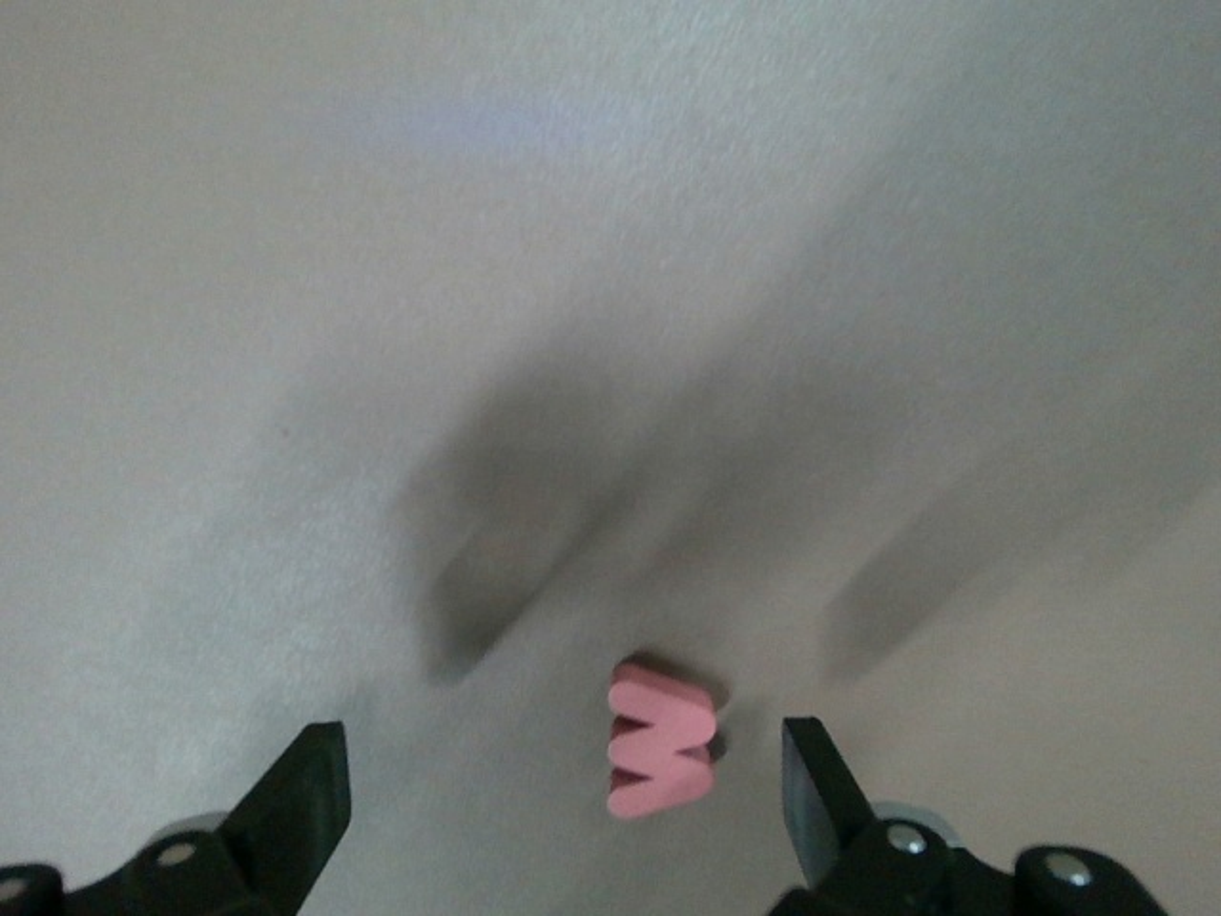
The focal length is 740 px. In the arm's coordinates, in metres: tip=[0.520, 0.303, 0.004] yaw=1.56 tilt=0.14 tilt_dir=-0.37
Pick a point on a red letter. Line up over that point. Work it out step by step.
Red letter: pixel (661, 737)
Going straight down, the gripper lands at: (569, 708)
Offset right in the image ≈ 0.021 m
Offset up in the image ≈ -0.003 m
Image right, in the arm's axes = (cos(yaw), sin(yaw)) = (cos(1.56), sin(1.56)) = (0.011, 1.000)
Image up, in the arm's axes = (-sin(yaw), cos(yaw)) = (-1.000, 0.011)
Move = offset right × image right + offset up × image up = 0.021 × (0.011, 1.000) + (-0.003) × (-1.000, 0.011) = (0.003, 0.021) m
New position = tip + move = (0.520, 0.303) + (0.003, 0.021) = (0.523, 0.324) m
Length of the move = √(0.003² + 0.021²) = 0.021 m
Lined up already (within 0.02 m)? 0.021 ≥ 0.02, so no
